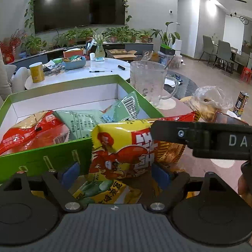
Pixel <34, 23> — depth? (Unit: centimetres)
Roughly 152.0 cm from the viewpoint.
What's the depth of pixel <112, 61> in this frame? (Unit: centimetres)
111.0 cm from the camera.
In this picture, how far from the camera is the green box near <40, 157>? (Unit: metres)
About 0.153 m from the camera.
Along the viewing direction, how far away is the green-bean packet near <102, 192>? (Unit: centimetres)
Around 16.4 cm.
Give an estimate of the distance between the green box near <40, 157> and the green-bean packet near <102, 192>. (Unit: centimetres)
It comes to 8.8 cm.
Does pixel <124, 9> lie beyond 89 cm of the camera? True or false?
true
